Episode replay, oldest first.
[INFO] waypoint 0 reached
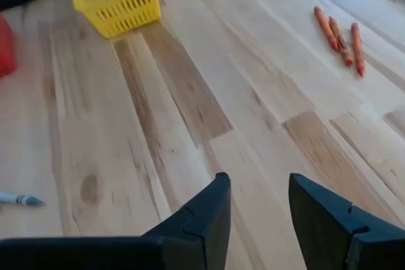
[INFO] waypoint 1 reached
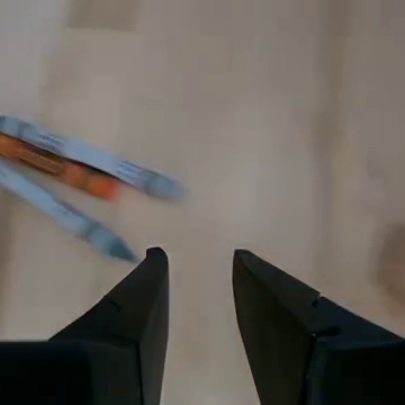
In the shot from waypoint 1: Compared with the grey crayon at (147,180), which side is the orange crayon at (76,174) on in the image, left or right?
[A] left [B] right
[A] left
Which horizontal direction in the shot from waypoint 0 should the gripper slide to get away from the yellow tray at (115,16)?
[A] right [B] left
[A] right
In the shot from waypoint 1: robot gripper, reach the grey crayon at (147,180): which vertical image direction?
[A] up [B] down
[A] up
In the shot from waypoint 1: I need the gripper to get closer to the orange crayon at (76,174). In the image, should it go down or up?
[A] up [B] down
[A] up
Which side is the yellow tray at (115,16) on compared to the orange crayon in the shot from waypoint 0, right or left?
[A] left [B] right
[A] left
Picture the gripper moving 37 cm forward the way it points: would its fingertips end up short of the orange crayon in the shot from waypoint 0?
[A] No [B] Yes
[A] No
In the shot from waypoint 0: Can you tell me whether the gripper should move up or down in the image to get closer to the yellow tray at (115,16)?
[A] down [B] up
[B] up
